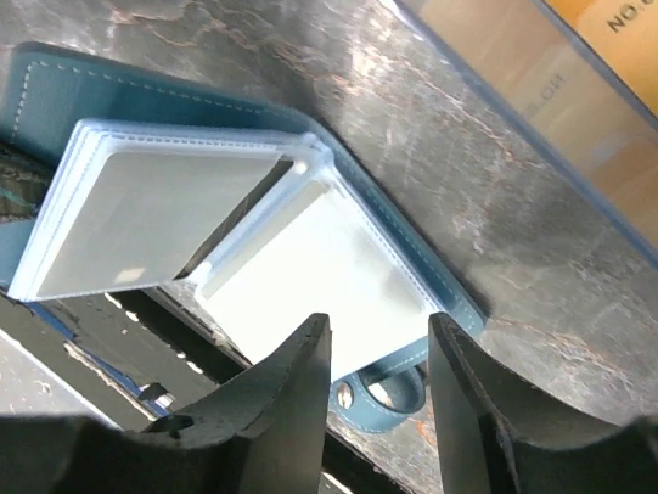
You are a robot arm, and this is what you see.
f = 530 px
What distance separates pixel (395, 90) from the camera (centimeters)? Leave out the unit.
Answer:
14.5
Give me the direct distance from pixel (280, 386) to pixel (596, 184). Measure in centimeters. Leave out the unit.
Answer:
9.4
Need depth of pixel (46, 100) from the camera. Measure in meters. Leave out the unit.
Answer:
0.127
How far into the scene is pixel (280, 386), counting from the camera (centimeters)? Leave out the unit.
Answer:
9.1
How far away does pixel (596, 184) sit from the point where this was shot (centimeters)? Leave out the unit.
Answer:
12.8
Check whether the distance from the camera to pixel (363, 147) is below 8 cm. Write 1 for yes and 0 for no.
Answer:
0
